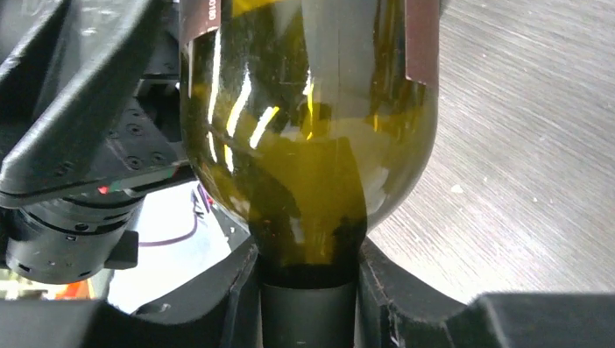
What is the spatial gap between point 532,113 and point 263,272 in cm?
30.3

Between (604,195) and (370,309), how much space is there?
27.3cm

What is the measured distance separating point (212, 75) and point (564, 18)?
0.348 meters

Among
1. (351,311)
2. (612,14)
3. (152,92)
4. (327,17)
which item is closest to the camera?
(327,17)

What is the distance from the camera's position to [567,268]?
27.6 cm

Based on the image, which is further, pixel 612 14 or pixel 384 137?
pixel 612 14

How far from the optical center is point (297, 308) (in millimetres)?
97

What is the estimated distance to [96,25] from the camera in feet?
0.293

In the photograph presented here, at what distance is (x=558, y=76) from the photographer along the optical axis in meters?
0.311

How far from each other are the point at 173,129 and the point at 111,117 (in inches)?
3.53

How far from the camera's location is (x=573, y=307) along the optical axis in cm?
3.2

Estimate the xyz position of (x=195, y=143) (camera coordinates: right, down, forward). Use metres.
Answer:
(-0.029, -0.008, 0.098)

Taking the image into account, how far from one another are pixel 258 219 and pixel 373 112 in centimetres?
3.9

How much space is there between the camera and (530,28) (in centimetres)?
33.6

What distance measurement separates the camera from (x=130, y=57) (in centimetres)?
9.0

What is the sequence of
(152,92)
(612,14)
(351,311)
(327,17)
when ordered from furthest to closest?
(612,14) > (152,92) > (351,311) > (327,17)

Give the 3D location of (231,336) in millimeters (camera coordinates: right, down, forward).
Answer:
(-15, 33, 76)

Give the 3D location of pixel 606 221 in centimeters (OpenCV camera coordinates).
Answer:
(21.7, 3.4, 26.6)

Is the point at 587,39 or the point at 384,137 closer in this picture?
the point at 384,137

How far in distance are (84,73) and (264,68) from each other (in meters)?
0.043

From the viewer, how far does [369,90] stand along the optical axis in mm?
84

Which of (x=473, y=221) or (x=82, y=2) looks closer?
(x=82, y=2)

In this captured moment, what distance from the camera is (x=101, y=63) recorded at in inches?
3.47
